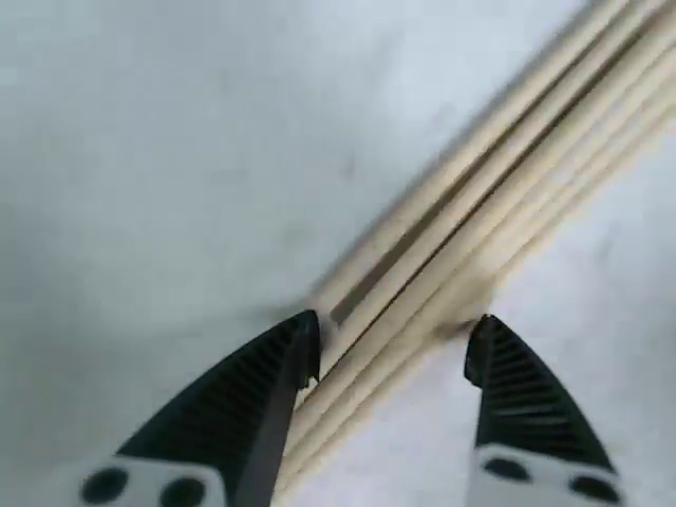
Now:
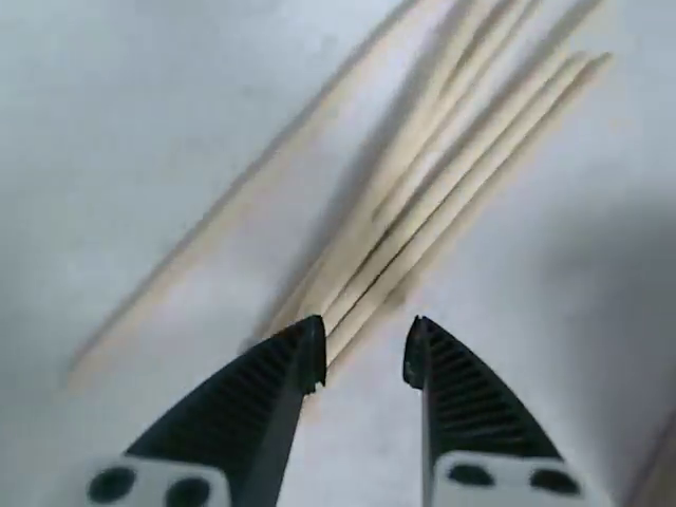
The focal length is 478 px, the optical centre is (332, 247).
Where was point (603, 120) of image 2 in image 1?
out of view
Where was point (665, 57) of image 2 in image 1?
out of view
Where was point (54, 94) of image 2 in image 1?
[72, 180]
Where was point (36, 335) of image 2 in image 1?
[92, 436]
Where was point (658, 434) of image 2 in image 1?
out of view
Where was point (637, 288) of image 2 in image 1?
out of view
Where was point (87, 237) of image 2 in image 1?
[130, 333]
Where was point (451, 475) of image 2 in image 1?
on the gripper
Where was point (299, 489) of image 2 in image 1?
out of view
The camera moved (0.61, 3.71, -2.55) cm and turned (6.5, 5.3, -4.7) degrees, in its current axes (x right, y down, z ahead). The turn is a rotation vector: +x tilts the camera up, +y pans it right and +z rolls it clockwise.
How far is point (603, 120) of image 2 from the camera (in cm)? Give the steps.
In image 1: out of view, so can't triangulate
Depth by eye ~ 15.1 cm
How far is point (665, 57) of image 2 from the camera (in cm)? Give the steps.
In image 1: out of view, so can't triangulate
Depth by eye ~ 14.9 cm
